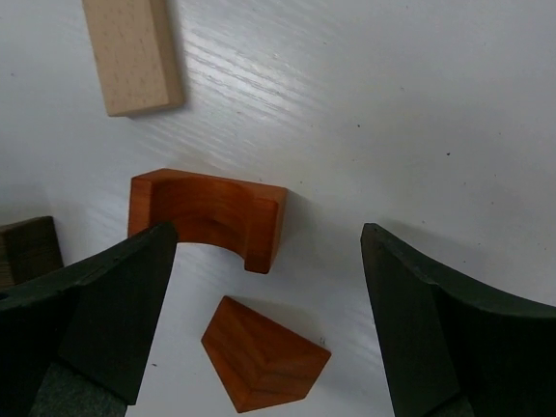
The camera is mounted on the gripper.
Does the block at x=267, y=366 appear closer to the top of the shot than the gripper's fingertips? No.
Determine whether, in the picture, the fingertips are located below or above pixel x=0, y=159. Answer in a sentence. The fingertips appear below pixel x=0, y=159 in the picture.
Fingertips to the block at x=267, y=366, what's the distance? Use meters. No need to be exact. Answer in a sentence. From the end effector fingertips to the block at x=267, y=366 it is 0.06 m.
